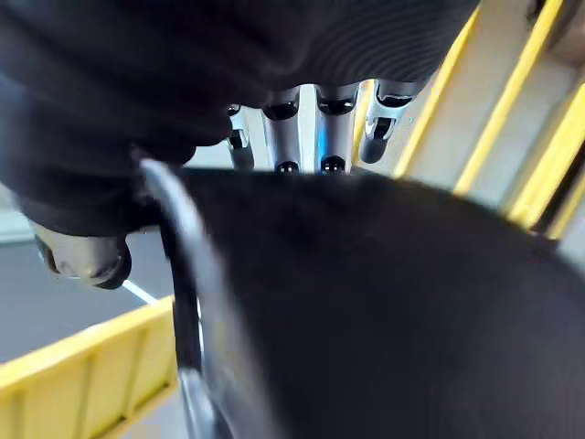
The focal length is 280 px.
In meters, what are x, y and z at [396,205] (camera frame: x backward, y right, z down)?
(-0.056, 0.022, -0.005)

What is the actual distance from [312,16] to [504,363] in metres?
0.062

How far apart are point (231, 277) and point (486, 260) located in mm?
46

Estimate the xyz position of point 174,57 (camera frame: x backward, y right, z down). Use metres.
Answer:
(-0.044, -0.018, -0.027)

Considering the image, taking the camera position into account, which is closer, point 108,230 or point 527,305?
point 527,305

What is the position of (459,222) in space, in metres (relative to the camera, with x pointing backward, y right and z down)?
(-0.056, 0.035, -0.001)

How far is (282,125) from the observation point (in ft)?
0.459

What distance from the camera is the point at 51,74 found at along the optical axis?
4.3 cm

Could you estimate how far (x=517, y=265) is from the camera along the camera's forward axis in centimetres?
5.1

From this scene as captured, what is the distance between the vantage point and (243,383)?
0.133ft

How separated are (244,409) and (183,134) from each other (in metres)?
0.051

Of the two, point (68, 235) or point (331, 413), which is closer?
point (331, 413)

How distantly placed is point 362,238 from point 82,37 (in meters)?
0.053

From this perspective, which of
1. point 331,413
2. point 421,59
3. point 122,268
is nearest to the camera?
point 331,413

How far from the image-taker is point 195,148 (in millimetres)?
64

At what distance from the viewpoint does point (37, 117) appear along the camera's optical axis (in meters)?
0.048

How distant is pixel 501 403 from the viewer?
36 mm

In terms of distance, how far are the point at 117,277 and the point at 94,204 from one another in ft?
0.293

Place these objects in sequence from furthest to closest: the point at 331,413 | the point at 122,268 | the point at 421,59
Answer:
the point at 122,268 > the point at 421,59 > the point at 331,413

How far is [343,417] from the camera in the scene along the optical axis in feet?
0.119

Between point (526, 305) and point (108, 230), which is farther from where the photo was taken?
point (108, 230)

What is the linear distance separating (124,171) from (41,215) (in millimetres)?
27

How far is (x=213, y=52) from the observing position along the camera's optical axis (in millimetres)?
46
